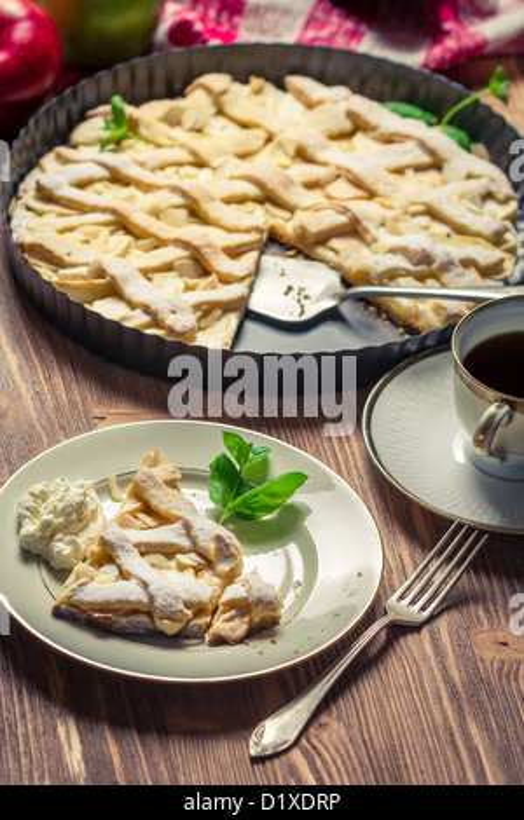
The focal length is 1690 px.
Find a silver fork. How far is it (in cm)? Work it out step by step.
Location: (397, 613)
Edges: (252, 756), (486, 533)
Size in pixels = sqrt((486 - 252)**2 + (756 - 533)**2) = 323 px
True size ~ 15.0 cm
Depth = focal length * true size / size in pixels = 1690 * 15.0 / 323 = 78.5 cm
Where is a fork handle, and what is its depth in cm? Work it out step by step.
Location: (306, 702)
Edges: (252, 756), (390, 615)
Size in pixels = sqrt((390 - 252)**2 + (756 - 615)**2) = 197 px
True size ~ 8.5 cm
Depth = focal length * true size / size in pixels = 1690 * 8.5 / 197 = 72.9 cm
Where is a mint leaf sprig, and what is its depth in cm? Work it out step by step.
Location: (444, 123)
Edges: (390, 110), (507, 89)
Size in pixels = sqrt((507 - 390)**2 + (110 - 89)**2) = 119 px
True size ~ 7.4 cm
Depth = focal length * true size / size in pixels = 1690 * 7.4 / 119 = 105.1 cm
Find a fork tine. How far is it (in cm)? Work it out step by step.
Location: (446, 574)
Edges: (407, 604), (475, 531)
Size in pixels = sqrt((475 - 407)**2 + (604 - 531)**2) = 100 px
True size ~ 4.8 cm
Depth = focal length * true size / size in pixels = 1690 * 4.8 / 100 = 81.1 cm
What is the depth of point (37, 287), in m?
0.894
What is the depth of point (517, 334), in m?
0.824
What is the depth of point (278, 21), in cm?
113.8
